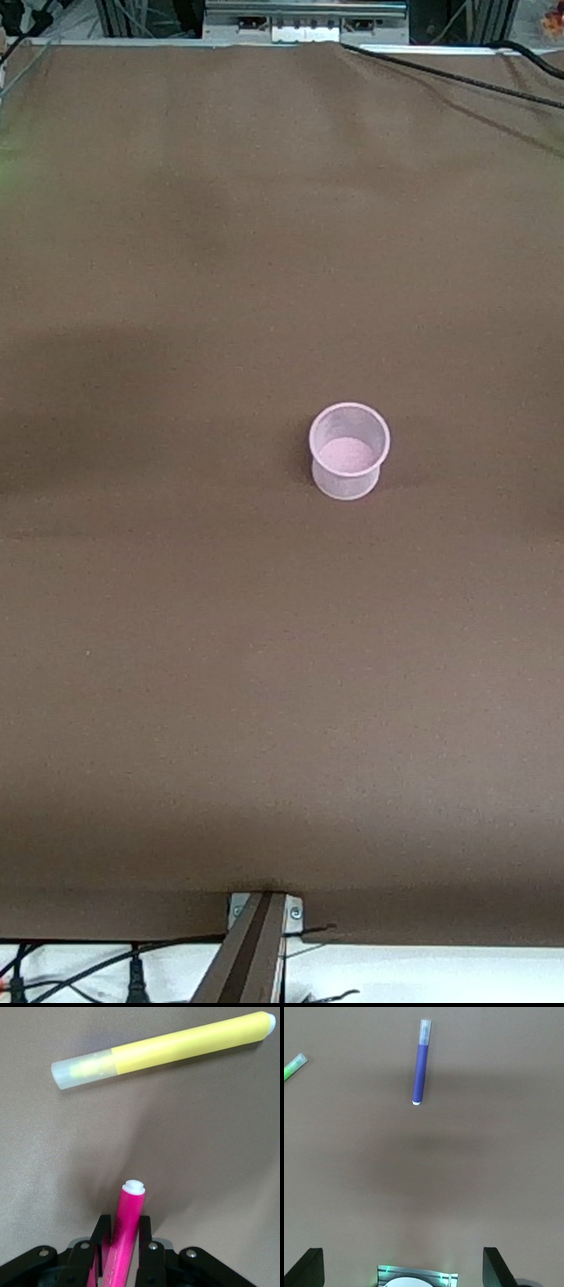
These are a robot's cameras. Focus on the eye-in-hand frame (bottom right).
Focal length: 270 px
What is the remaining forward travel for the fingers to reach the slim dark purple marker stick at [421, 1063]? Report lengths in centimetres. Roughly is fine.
28
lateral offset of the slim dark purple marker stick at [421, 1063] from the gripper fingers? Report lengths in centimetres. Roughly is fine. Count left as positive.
-1
